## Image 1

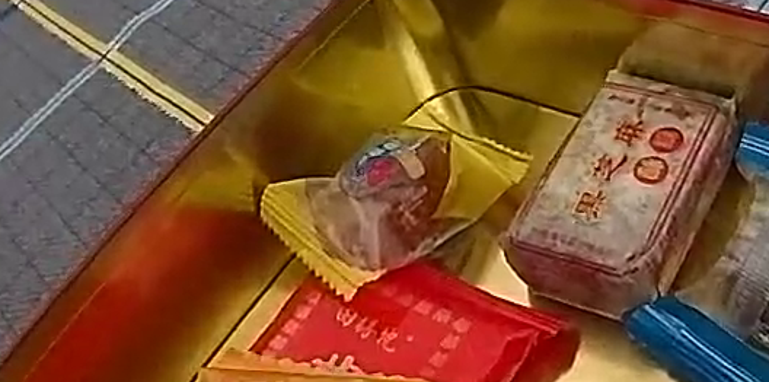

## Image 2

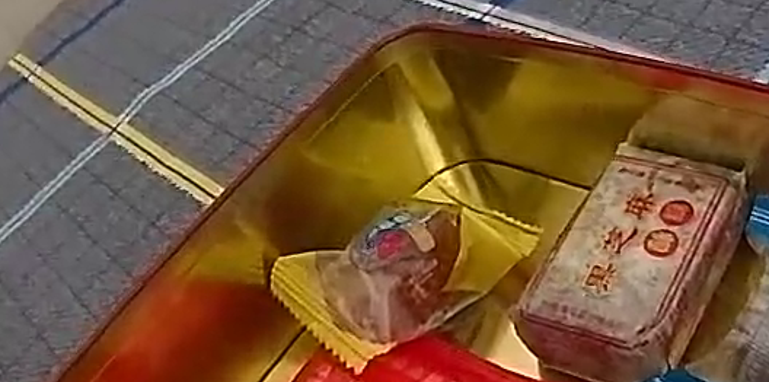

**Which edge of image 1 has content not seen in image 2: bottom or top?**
Bottom

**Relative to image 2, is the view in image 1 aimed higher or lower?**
Lower

